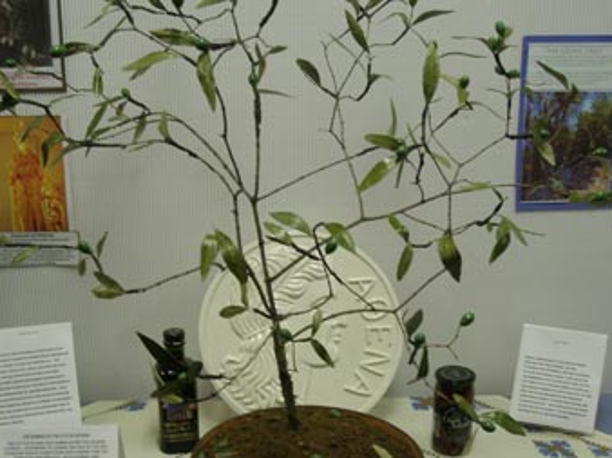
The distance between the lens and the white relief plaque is 2.15 m.
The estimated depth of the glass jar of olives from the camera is 2.03 m.
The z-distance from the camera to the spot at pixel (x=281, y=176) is 2.16 m.
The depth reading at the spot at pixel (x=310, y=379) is 2.14 m.
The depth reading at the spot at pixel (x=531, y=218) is 2.22 m.
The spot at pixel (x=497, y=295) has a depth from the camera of 2.27 m.
